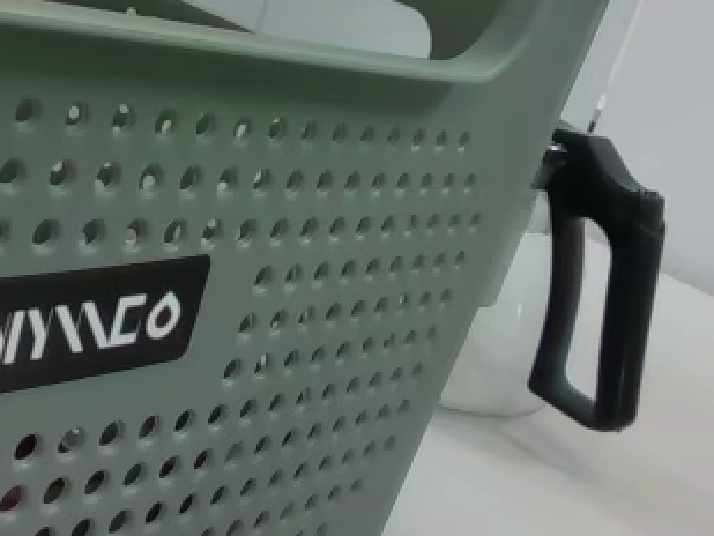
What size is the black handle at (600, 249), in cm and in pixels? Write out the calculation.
True size ~ 10.8 cm
Edge pixels: (589, 428), (608, 142)
Size in pixels = sqrt((608 - 589)**2 + (428 - 142)**2) = 287 px
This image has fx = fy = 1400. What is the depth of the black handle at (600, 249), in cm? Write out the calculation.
Distance from the camera = focal length * true size / size in pixels = 1400 * 10.8 / 287 = 52.7 cm
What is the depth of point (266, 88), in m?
0.254
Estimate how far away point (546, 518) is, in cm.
49.4
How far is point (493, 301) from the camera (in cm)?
58.8
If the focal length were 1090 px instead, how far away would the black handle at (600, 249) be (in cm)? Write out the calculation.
Distance from the camera = focal length * true size / size in pixels = 1090 * 10.8 / 287 = 41.0 cm
